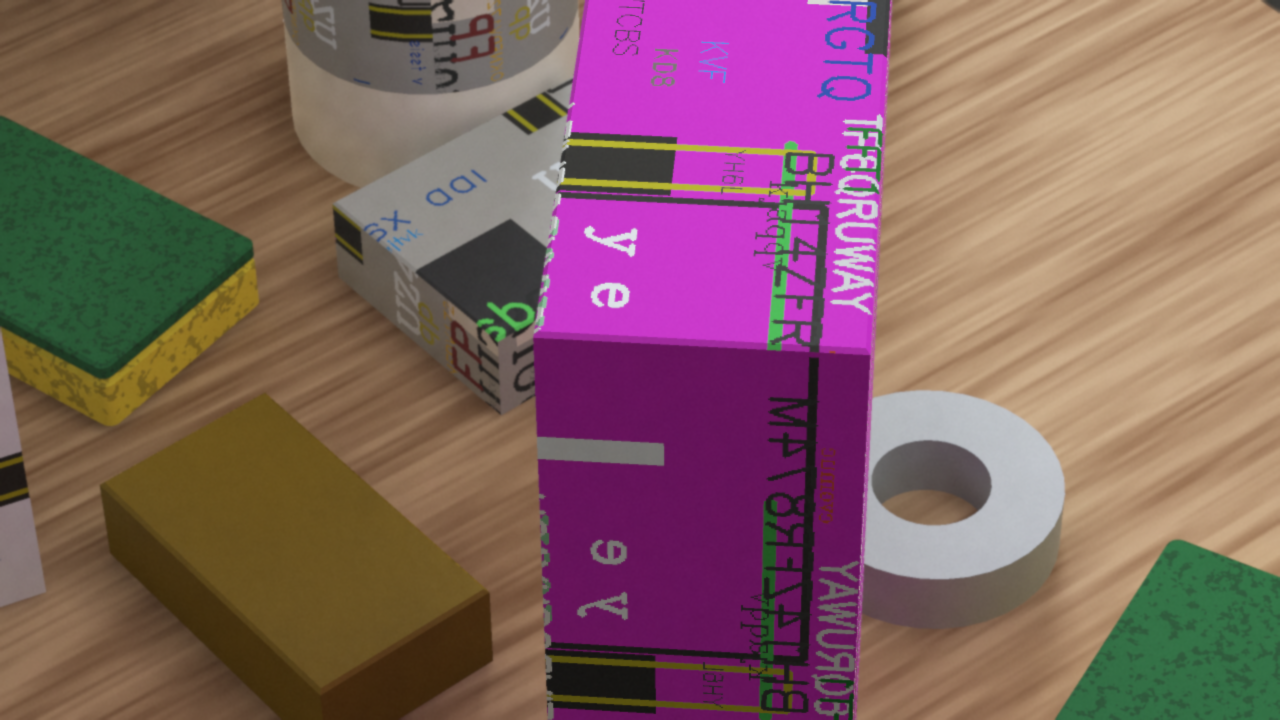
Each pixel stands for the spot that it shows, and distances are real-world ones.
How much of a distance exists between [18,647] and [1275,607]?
1.067 ft

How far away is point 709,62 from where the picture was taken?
655 millimetres

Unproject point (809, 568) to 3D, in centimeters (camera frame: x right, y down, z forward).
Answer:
(2.9, 3.6, 63.6)

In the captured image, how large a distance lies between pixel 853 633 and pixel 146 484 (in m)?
0.358

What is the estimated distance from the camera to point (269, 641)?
0.923m

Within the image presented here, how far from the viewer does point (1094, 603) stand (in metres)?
0.968

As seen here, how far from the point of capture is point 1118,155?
110.1cm

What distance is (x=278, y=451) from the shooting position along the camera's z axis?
38.25 inches

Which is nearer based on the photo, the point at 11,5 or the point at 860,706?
the point at 860,706

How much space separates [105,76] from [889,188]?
9.65 inches

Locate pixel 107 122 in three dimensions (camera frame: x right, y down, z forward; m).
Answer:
(-0.162, -0.072, 1.116)

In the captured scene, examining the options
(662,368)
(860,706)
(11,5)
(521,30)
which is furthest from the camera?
(11,5)

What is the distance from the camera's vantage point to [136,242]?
1.038 meters

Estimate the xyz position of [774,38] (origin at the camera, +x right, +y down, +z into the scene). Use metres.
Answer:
(0.024, -0.058, 0.659)

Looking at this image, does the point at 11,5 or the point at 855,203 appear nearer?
the point at 855,203

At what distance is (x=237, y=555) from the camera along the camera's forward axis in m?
0.944

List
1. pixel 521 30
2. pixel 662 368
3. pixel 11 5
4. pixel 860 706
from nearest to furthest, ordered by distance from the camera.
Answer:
pixel 662 368, pixel 860 706, pixel 521 30, pixel 11 5

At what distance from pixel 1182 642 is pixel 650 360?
35.5 cm

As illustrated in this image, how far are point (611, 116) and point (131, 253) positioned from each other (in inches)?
16.32

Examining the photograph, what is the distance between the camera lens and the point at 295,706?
927 millimetres

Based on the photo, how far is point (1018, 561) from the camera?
0.954 metres

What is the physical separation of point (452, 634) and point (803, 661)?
0.293m

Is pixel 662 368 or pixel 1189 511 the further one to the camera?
pixel 1189 511
